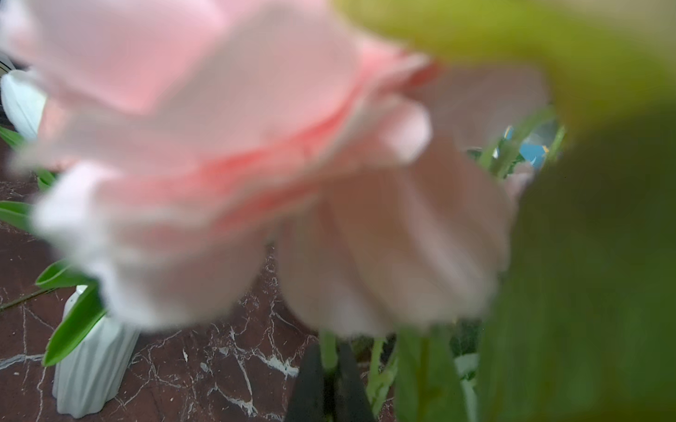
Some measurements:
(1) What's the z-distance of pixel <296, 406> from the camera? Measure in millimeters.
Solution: Approximately 73 mm
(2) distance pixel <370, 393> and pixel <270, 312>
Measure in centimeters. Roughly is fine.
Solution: Approximately 33 cm
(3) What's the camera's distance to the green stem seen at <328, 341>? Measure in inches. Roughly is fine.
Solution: Approximately 3 in
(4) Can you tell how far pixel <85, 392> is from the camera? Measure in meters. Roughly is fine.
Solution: Approximately 0.29 m
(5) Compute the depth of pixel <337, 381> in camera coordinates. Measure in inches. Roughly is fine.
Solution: Approximately 3 in
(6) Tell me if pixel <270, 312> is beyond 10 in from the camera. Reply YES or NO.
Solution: YES
